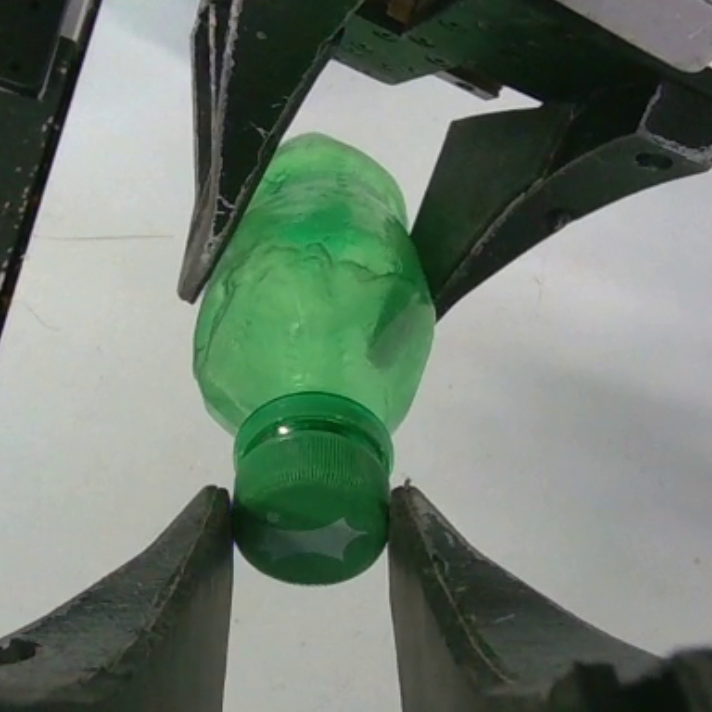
The green bottle — how wide is it in reality in centimetres? Digits only. Answer: 5.4
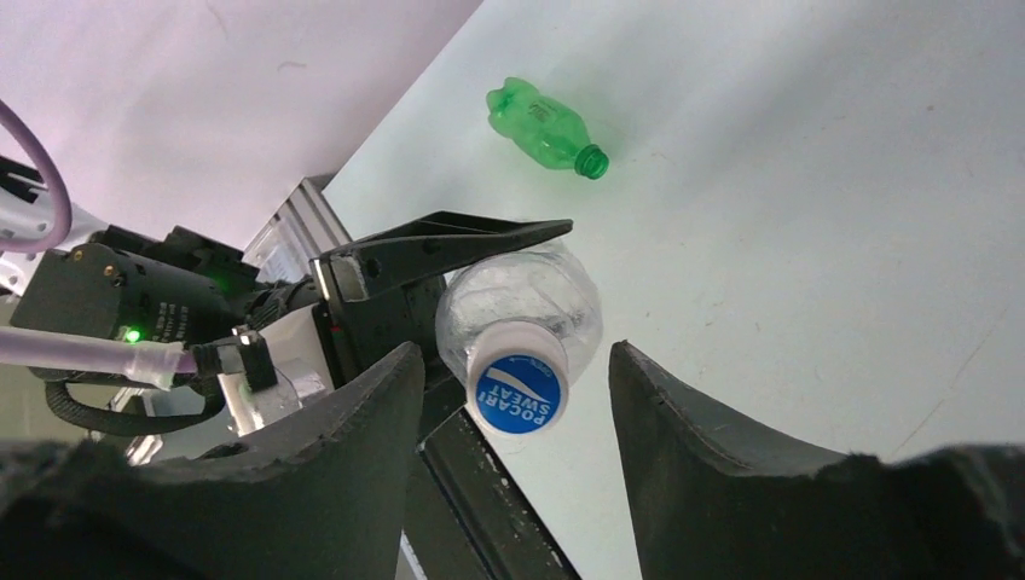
The white cap at pixel x=517, y=377 — how wide is it in reality in centimetres? Digits only. Answer: 2.8
